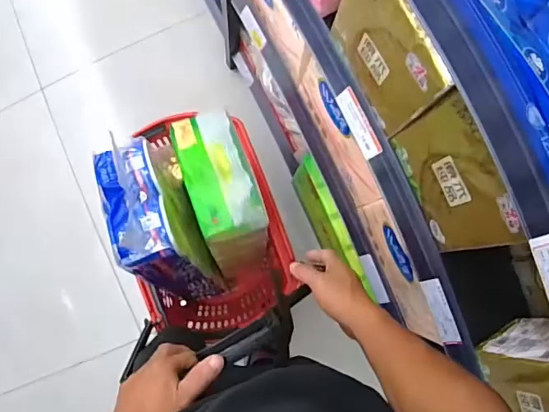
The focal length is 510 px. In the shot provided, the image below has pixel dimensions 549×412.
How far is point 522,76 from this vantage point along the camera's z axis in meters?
0.306

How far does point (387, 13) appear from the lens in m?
0.451

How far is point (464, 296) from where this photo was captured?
89.3 centimetres

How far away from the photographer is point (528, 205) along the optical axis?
0.343 meters

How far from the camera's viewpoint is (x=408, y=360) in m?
0.477

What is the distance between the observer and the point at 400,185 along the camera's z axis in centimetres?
63.4

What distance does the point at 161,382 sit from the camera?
0.499 m

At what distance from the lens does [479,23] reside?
321mm
